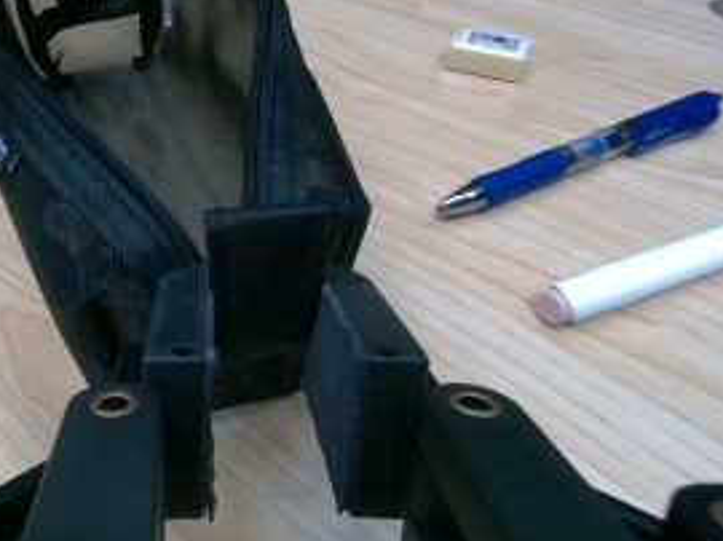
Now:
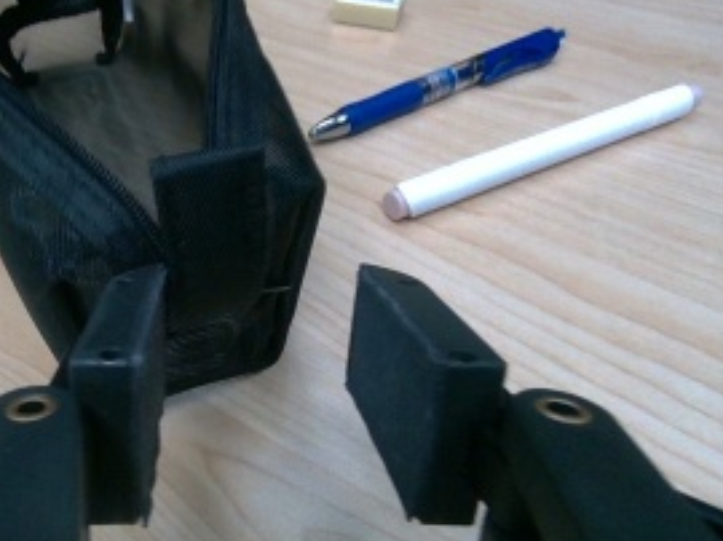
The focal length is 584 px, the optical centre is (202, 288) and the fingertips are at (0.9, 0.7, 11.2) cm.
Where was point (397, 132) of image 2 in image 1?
[535, 208]
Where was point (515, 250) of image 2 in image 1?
[700, 373]
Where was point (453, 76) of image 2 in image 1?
[602, 145]
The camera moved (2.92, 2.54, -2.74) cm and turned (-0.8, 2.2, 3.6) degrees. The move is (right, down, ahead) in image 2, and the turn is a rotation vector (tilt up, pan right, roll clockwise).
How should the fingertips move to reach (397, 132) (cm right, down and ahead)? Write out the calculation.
Same point in image 1: (535, 208)
Lens distortion: small
Corrected for the turn = (535, 208) rotated by (0.8, -2.2, -3.6) degrees = (501, 182)
Parallax in x = 501 − 397 = 104 px
Pixels from centre = 501 − 202 = 299 px
Depth = (focal length × move right − pixels from centre × move ahead) ÷ parallax = (584 × 2.92 − 299 × (-2.74)) ÷ 104 = (1705.28 − (-819.26)) ÷ 104 = 2524.54 ÷ 104 = 24.3 cm
Right of the camera = (x − centre x) × depth ÷ focal length = (397 − 202) × 24.3 ÷ 584 = 8.1 cm
Down from the camera = (y − centre y) × depth ÷ focal length = (132 − 288) × 24.3 ÷ 584 = -6.5 cm
Offset = (right, down, depth) − fingertips = (8.1, -6.5, 24.3) − (0.9, 0.7, 11.2) = (7.2, -7.2, 13.1) cm
Would closing now pinch that exact spot? no
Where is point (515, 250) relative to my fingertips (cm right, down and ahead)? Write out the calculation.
Same point in image 1: (700, 373)
Lens distortion: small
Corrected for the turn = (700, 373) rotated by (0.8, -2.2, -3.6) degrees = (666, 332)
Parallax in x = 666 − 515 = 151 px
Pixels from centre = 666 − 202 = 464 px
Depth = (focal length × move right − pixels from centre × move ahead) ÷ parallax = (584 × 2.92 − 464 × (-2.74)) ÷ 151 = (1705.28 − (-1271.36)) ÷ 151 = 2976.64 ÷ 151 = 19.7 cm
Right of the camera = (x − centre x) × depth ÷ focal length = (515 − 202) × 19.7 ÷ 584 = 10.6 cm
Down from the camera = (y − centre y) × depth ÷ focal length = (250 − 288) × 19.7 ÷ 584 = -1.3 cm
Offset = (right, down, depth) − fingertips = (10.6, -1.3, 19.7) − (0.9, 0.7, 11.2) = (9.7, -2.0, 8.5) cm
Would closing now pinch that exact spot? no
